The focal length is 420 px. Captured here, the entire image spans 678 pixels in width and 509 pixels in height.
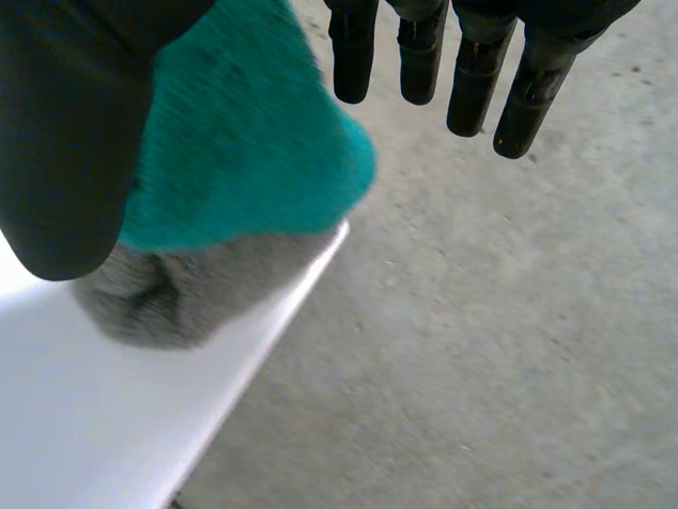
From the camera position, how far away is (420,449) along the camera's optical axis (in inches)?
27.78

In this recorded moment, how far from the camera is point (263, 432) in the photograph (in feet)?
2.498

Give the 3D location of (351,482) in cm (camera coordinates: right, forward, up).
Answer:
(2.2, 75.8, -41.2)

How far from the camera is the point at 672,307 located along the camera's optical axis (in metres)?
0.556

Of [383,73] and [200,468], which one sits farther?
[200,468]

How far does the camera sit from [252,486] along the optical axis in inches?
31.88

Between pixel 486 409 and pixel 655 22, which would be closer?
pixel 655 22

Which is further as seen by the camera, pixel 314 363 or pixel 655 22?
pixel 314 363

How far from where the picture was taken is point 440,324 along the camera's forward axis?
24.74 inches

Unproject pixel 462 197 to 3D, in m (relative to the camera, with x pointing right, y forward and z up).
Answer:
(0.166, 0.566, 0.077)

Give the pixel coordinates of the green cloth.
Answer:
[249,158]

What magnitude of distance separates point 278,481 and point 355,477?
15.3 cm

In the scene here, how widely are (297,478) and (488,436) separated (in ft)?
1.166

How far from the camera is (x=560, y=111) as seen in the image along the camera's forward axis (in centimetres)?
51.2

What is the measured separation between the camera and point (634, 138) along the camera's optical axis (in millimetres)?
505

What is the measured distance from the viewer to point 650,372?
0.589 metres

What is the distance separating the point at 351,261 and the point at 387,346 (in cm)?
14.9

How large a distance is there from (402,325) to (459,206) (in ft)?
0.647
